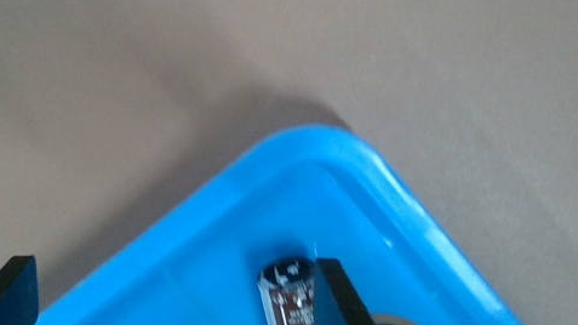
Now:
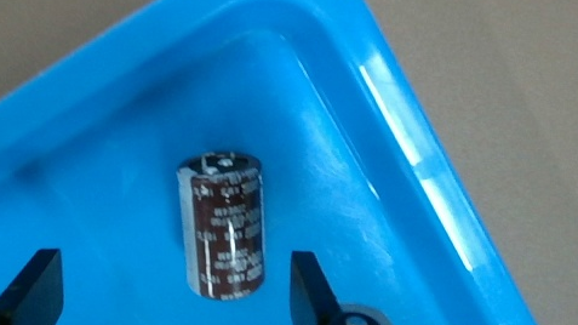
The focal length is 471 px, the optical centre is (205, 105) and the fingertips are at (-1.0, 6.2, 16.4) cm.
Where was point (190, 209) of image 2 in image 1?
[271, 311]
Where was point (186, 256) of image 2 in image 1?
out of view
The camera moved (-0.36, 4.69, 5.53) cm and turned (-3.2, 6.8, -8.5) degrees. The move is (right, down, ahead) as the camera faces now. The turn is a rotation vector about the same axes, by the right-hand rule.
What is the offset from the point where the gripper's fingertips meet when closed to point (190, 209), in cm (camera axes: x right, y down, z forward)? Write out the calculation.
In image 1: (271, 311)
Lens distortion: small
Without the rotation = (271, 311) rotated by (3.2, -6.8, 8.5) degrees = (186, 283)
Shift in y = 283 - 209 = 74 px
Pixels from centre = 283 - 105 = 178 px
Depth = (focal length * move down - pixels from centre * move ahead) / shift = (471 * 4.69 - 178 * 5.53) / 74 = (2208.99 - 984.34) / 74 = 1224.65 / 74 = 16.5 cm
Right of the camera = (x - centre x) * depth / focal length = (190 - 205) * 16.5 / 471 = -0.5 cm
Down from the camera = (y - centre y) * depth / focal length = (209 - 105) * 16.5 / 471 = 3.6 cm
Offset = (right, down, depth) - fingertips = (-0.5, 3.6, 16.5) - (-1.0, 6.2, 16.4) = (0.5, -2.6, 0.1) cm
Between the fingers? no
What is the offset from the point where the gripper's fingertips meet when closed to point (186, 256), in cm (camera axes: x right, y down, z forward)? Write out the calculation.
In image 1: out of view, so can't triangulate
Depth by eye ~ 17.1 cm
Right of the camera = (x - centre x) * depth / focal length = (186 - 205) * 17.1 / 471 = -0.7 cm
Down from the camera = (y - centre y) * depth / focal length = (256 - 105) * 17.1 / 471 = 5.5 cm
Offset = (right, down, depth) - fingertips = (-0.7, 5.5, 17.1) - (-1.0, 6.2, 16.4) = (0.3, -0.7, 0.7) cm
Between the fingers? maybe
